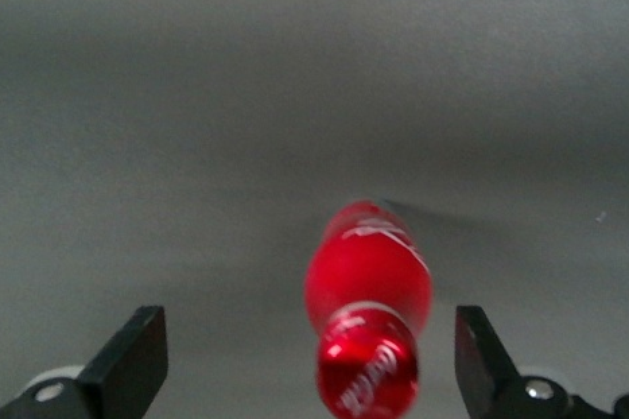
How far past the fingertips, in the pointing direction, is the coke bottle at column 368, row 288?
0.5 cm
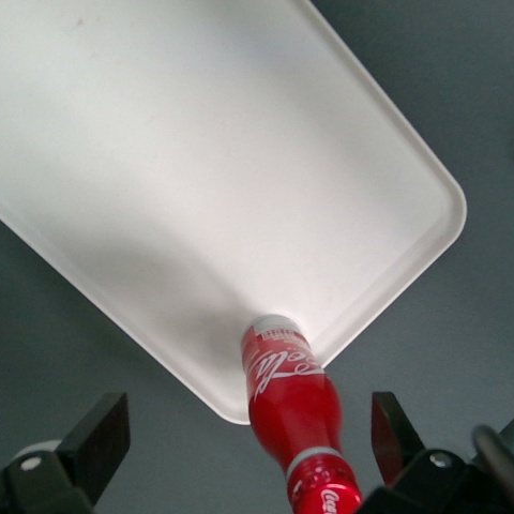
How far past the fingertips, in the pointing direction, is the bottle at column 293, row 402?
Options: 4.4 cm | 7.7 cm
4.4 cm
